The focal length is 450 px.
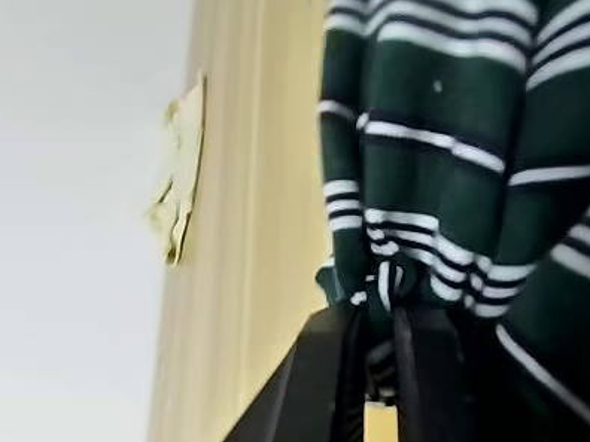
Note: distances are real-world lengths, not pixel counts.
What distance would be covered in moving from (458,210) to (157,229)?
0.592 m

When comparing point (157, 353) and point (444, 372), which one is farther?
point (157, 353)

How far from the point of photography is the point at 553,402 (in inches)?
2.34

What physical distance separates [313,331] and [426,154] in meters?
0.039

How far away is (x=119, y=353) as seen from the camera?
1.937ft

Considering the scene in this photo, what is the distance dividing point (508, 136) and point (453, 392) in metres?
0.043

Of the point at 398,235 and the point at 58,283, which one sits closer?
the point at 398,235

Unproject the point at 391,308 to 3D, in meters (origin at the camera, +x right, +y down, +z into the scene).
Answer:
(0.018, 0.016, 0.081)

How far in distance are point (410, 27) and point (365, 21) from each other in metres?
0.020

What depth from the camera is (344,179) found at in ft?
0.322

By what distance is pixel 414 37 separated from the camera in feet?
0.282

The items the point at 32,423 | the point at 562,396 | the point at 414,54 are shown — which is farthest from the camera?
the point at 32,423

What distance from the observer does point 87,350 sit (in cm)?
57.7

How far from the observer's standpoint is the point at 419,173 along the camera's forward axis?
0.280 ft

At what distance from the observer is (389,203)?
0.291 feet

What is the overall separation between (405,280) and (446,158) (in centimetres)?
2.4

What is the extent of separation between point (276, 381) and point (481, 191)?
4.6 centimetres

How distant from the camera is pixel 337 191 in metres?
0.099

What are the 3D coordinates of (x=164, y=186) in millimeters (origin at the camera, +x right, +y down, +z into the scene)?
(-165, -42, 621)

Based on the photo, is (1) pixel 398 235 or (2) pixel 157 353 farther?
(2) pixel 157 353

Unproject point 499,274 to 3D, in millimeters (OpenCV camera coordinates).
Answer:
(34, 9, 70)

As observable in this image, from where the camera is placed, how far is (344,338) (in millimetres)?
72

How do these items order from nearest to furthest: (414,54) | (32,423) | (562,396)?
(562,396) → (414,54) → (32,423)
